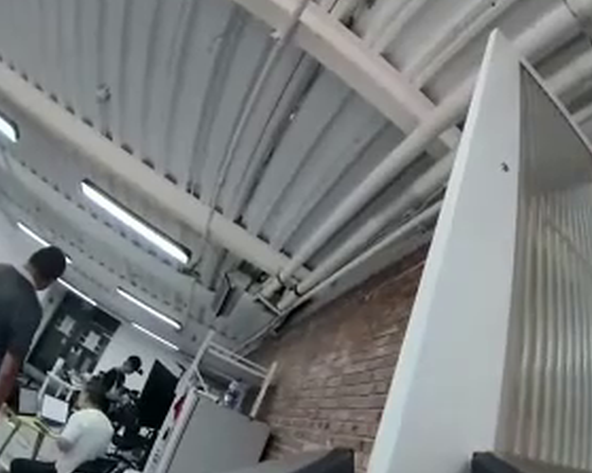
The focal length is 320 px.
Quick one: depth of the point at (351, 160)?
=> About 1.92 m
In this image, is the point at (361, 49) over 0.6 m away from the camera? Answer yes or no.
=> Yes
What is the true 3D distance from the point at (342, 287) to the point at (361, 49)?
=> About 1.59 m
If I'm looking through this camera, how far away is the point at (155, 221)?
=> About 3.63 m
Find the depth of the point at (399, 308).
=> About 1.41 m
